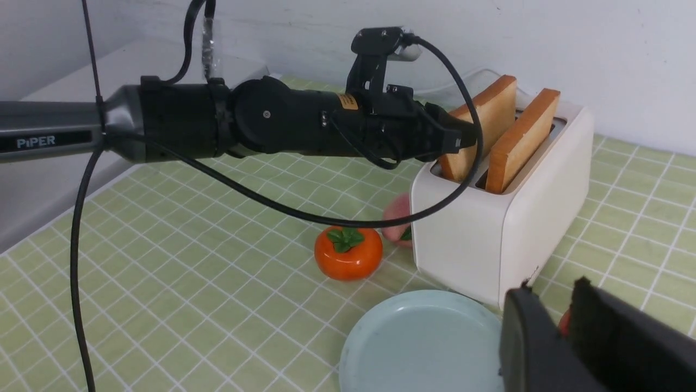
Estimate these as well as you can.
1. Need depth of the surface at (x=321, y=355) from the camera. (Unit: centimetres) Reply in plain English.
Measured from the camera, the surface at (x=321, y=355) is 58.0 centimetres away.
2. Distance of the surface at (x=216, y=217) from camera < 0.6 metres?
no
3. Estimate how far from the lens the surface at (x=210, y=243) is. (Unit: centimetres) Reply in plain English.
From where the picture was taken, the surface at (x=210, y=243) is about 78.7 centimetres away.
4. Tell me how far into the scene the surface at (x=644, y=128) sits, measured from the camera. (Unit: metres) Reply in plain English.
The distance between the lens and the surface at (x=644, y=128) is 0.738 metres.
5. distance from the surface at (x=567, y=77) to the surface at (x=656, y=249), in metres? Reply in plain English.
The Euclidean distance from the surface at (x=567, y=77) to the surface at (x=656, y=249) measures 0.311 metres.
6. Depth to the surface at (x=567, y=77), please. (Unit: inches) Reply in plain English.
The depth of the surface at (x=567, y=77) is 30.2 inches.
